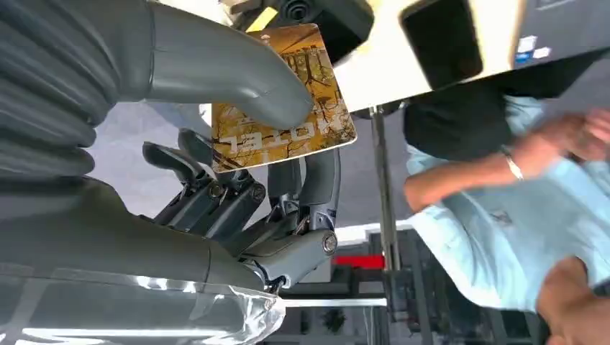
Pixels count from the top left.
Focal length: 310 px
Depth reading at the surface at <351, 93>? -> Around 0.545 m
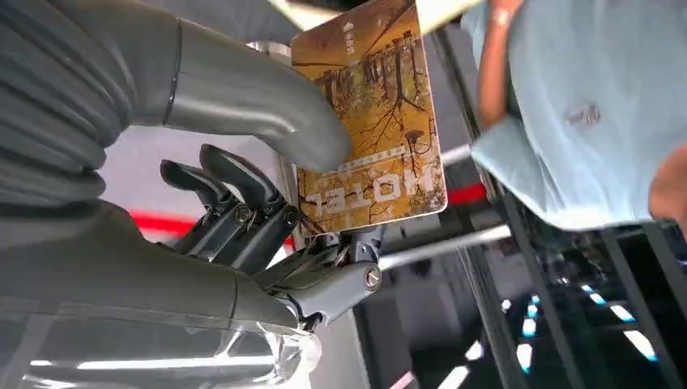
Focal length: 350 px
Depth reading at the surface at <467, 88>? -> Around 1.352 m
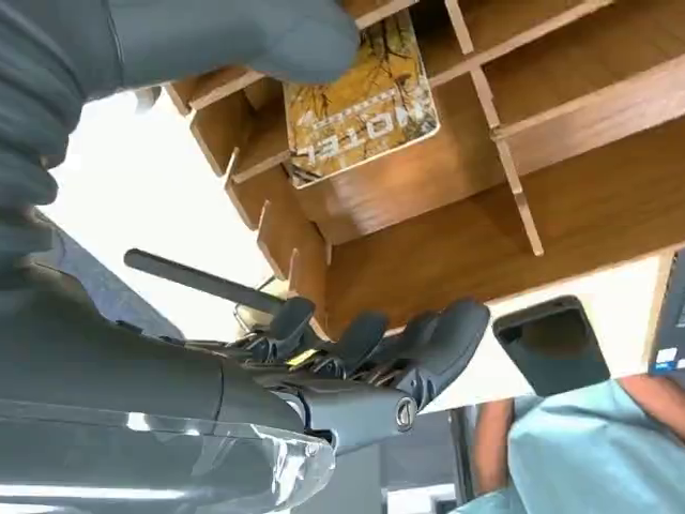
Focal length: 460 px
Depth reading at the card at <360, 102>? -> Around 0.154 m
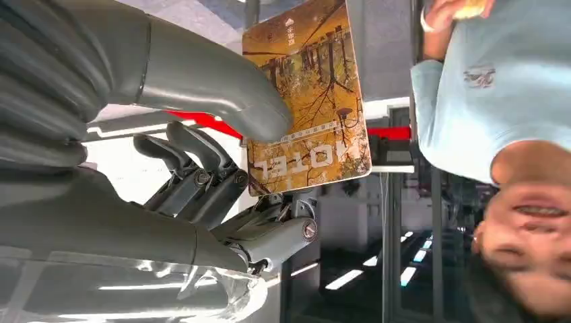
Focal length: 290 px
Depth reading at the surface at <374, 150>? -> Around 0.895 m
